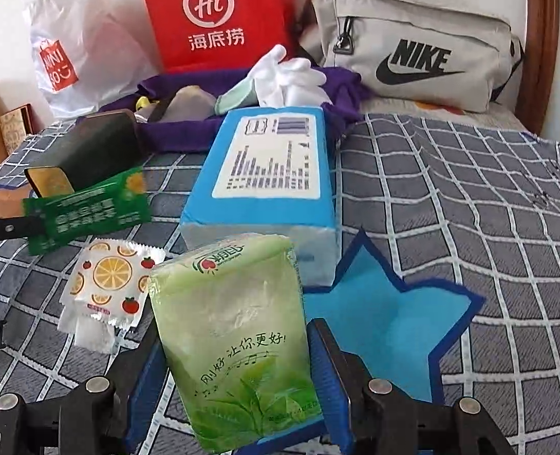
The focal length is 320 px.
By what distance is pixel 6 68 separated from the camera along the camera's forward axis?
0.590 m

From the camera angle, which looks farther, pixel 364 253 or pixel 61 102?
pixel 61 102

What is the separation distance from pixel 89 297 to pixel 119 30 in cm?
49.0

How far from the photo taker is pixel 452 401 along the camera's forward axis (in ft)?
0.444

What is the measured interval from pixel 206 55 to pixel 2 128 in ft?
2.611

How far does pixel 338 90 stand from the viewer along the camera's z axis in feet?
1.263

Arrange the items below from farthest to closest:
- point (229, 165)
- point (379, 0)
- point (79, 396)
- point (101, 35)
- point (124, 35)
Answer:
1. point (124, 35)
2. point (101, 35)
3. point (379, 0)
4. point (229, 165)
5. point (79, 396)

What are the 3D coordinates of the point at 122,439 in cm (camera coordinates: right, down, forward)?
(-3.5, 5.0, 5.5)

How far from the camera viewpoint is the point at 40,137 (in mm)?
458

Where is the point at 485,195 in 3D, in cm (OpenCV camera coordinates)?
(19.9, -3.2, 25.8)

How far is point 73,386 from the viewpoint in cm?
15.0

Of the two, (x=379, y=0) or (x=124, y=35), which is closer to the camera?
(x=379, y=0)

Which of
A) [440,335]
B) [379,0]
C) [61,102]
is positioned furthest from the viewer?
[61,102]

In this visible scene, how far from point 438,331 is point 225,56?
48.6 centimetres

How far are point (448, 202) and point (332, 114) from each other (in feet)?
0.430

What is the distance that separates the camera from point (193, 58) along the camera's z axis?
1.548ft

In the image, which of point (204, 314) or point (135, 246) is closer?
point (204, 314)

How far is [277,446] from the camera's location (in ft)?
0.419

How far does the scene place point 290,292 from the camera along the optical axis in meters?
0.103

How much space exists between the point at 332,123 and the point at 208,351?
24.5cm

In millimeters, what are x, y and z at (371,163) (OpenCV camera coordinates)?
(92, -63, 303)

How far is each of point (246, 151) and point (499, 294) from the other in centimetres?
20.8

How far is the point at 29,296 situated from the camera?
0.655 ft
